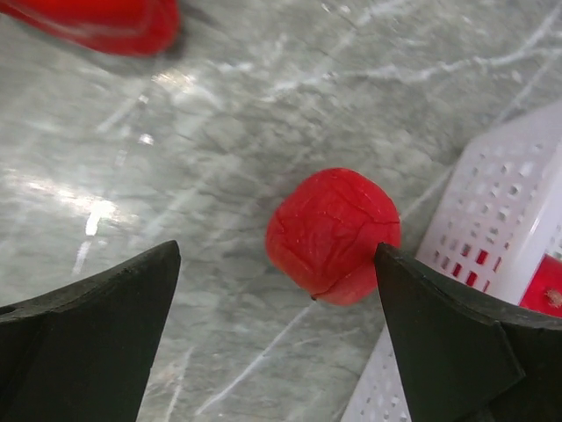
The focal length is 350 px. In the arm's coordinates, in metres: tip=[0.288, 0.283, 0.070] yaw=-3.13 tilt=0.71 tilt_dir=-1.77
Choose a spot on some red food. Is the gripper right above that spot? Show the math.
Red food: pixel (327, 230)
Spot straight below the gripper: (273, 247)
Gap right in the picture ≈ 0.022 m
Gap up in the picture ≈ 0.010 m
Picture right, in the arm's axes = (cos(yaw), sin(yaw)) = (cos(-3.13), sin(-3.13)) = (-1.000, -0.012)
Picture up, in the arm's axes = (-sin(yaw), cos(yaw)) = (0.012, -1.000)
Move = gap right * picture right + gap up * picture up = 0.022 * (-1.000, -0.012) + 0.010 * (0.012, -1.000) = (-0.022, -0.010) m
New position = tip + move = (0.288, 0.283) + (-0.022, -0.010) = (0.266, 0.273) m
Distance to move = sqrt((-0.022)^2 + (-0.010)^2) = 0.024 m
Lined up (within 0.02 m)? 0.024 >= 0.02, so no
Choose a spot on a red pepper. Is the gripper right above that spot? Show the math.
Red pepper: pixel (111, 26)
Spot straight below the gripper: (273, 247)
Gap right in the picture ≈ -0.063 m
Gap up in the picture ≈ 0.092 m
Picture right, in the arm's axes = (cos(yaw), sin(yaw)) = (cos(-3.13), sin(-3.13)) = (-1.000, -0.012)
Picture up, in the arm's axes = (-sin(yaw), cos(yaw)) = (0.012, -1.000)
Move = gap right * picture right + gap up * picture up = -0.063 * (-1.000, -0.012) + 0.092 * (0.012, -1.000) = (0.064, -0.091) m
New position = tip + move = (0.288, 0.283) + (0.064, -0.091) = (0.352, 0.192) m
Distance to move = sqrt(0.064^2 + (-0.091)^2) = 0.111 m
Lined up (within 0.02 m)? 0.111 >= 0.02, so no
